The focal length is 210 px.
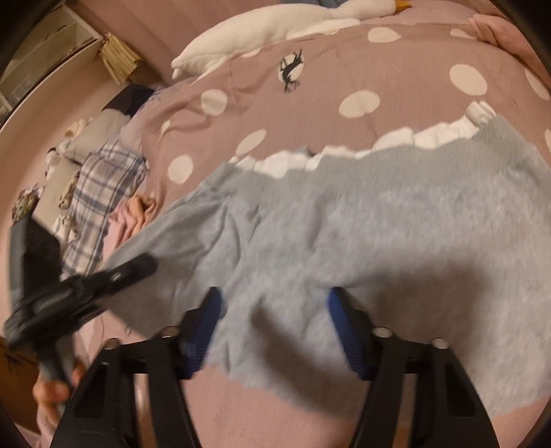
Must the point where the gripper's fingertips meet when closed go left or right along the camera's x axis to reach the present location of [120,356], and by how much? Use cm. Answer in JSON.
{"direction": "left", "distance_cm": 6.4}

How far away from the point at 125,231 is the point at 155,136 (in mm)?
288

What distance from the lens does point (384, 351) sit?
0.063m

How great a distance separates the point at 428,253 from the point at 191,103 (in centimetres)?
52.8

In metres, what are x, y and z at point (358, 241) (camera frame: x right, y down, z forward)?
(0.052, 0.003, 0.126)

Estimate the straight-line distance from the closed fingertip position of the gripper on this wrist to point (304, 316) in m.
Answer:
0.025

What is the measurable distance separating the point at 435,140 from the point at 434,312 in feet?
0.469

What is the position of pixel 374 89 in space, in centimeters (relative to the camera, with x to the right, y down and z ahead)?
(14.7, -21.8, 23.3)

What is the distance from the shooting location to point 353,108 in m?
0.250

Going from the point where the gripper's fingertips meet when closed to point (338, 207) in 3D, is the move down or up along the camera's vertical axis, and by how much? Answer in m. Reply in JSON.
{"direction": "up", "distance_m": 0.057}

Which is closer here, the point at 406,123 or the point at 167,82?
the point at 406,123

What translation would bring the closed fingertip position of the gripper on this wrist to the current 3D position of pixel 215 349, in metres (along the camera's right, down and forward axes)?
(-0.055, 0.066, 0.039)

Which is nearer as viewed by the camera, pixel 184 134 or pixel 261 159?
pixel 261 159

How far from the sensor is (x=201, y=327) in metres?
0.088

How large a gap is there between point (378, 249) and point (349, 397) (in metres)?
0.098

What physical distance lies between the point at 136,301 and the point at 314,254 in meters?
0.137

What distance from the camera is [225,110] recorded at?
398mm

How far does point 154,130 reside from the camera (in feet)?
1.597

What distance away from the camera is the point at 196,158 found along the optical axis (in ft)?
1.403

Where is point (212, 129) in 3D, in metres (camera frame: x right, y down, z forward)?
(-0.139, -0.239, 0.418)

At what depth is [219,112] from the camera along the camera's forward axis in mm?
403

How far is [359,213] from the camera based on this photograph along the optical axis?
0.440 ft

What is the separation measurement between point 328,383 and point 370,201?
0.419 ft

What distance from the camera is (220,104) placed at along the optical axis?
0.393 meters

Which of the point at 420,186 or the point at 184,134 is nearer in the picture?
the point at 420,186

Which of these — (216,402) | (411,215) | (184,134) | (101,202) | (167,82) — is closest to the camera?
(411,215)

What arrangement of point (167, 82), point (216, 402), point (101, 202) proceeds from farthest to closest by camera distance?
1. point (167, 82)
2. point (101, 202)
3. point (216, 402)
